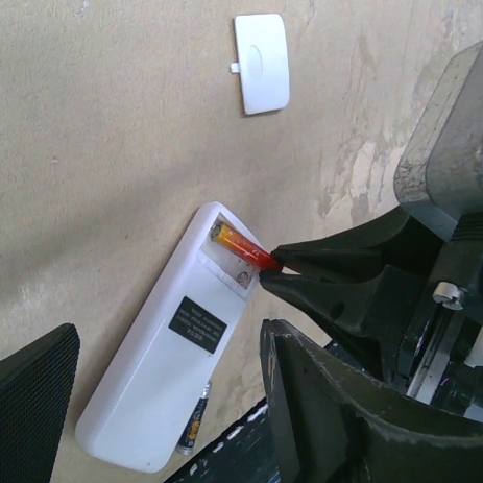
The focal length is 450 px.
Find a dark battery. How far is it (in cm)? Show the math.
Pixel: (190, 433)
Endpoints: (182, 453), (211, 386)
Size in pixels = sqrt((211 - 182)^2 + (453 - 386)^2) = 73 px
Physical size: about 3.9 cm
Distance = focal length * physical size / size in pixels = 450 * 3.9 / 73 = 24.0 cm
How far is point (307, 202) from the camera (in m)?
0.290
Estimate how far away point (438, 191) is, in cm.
13.1
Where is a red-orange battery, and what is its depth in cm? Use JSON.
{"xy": [226, 237], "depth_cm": 22.7}
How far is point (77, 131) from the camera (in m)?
0.184
